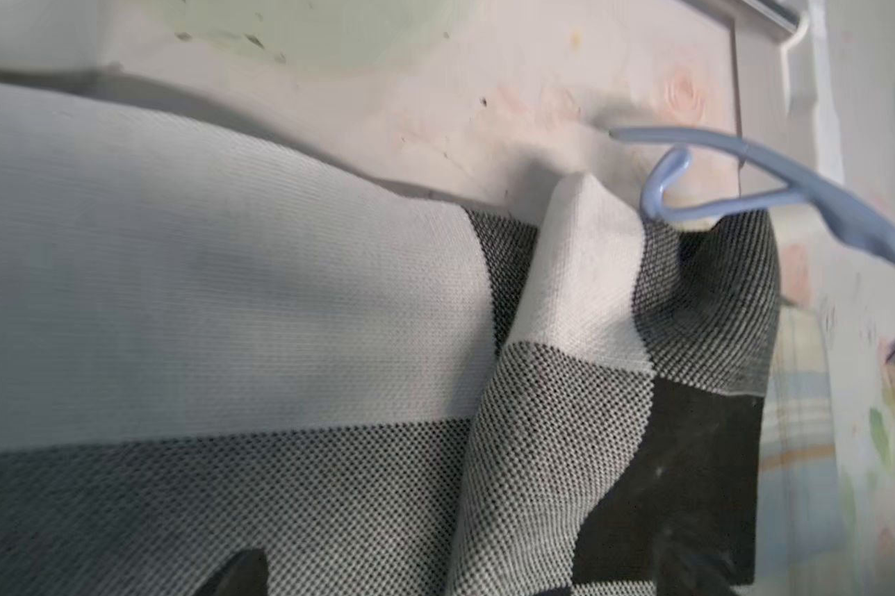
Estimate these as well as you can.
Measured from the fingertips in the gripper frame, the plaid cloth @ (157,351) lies seventy-five millimetres to the left, twenty-three millimetres up and thirty-five millimetres forward.
